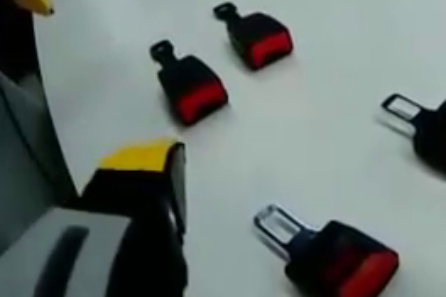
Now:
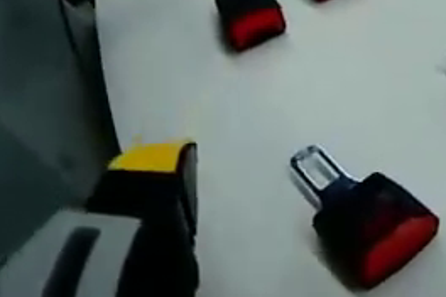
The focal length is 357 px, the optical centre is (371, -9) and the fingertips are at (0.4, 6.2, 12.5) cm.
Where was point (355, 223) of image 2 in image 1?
[322, 267]
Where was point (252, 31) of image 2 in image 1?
[198, 105]
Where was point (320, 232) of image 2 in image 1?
[293, 279]
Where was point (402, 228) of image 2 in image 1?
[367, 265]
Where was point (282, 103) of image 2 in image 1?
[236, 169]
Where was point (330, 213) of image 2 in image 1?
[298, 262]
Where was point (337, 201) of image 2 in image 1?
[302, 251]
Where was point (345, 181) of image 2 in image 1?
[306, 233]
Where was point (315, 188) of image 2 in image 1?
[280, 242]
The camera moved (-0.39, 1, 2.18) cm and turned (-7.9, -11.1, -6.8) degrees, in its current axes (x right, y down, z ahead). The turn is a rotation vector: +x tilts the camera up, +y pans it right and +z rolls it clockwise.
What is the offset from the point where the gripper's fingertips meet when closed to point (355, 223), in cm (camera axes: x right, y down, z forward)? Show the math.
Same point in image 1: (322, 267)
Lens distortion: too large to triangulate
Depth ~ 13.9 cm
Right of the camera ~ -0.7 cm
Down from the camera ~ 10.7 cm
Offset = (right, down, depth) - fingertips = (-0.7, 10.7, 13.9) - (0.4, 6.2, 12.5) = (-1.1, 4.5, 1.4) cm
Between the fingers? no
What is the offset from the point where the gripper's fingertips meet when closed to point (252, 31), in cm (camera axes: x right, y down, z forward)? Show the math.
Same point in image 1: (198, 105)
Lens distortion: too large to triangulate
Depth ~ 27.5 cm
Right of the camera ~ -9.6 cm
Down from the camera ~ 3.2 cm
Offset = (right, down, depth) - fingertips = (-9.6, 3.2, 27.5) - (0.4, 6.2, 12.5) = (-10.0, -3.0, 15.0) cm
Between the fingers? no
